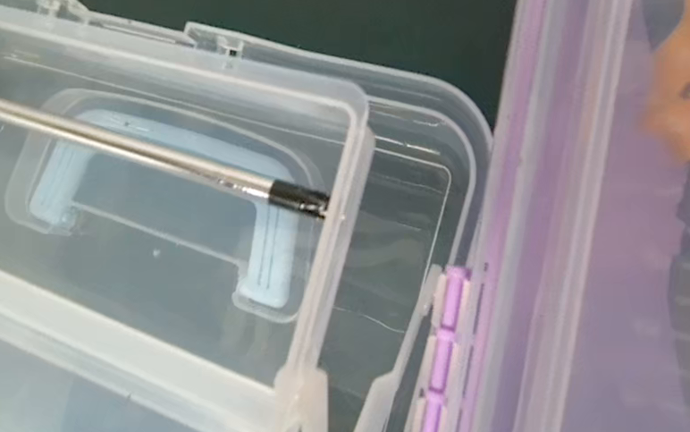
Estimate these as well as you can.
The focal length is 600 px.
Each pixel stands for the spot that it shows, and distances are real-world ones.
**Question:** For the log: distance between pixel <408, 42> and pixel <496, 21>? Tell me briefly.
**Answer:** I get 0.033 meters.

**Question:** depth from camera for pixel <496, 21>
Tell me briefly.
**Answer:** About 0.233 meters.

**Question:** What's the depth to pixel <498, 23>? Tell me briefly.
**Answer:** The camera is 0.233 meters from pixel <498, 23>.

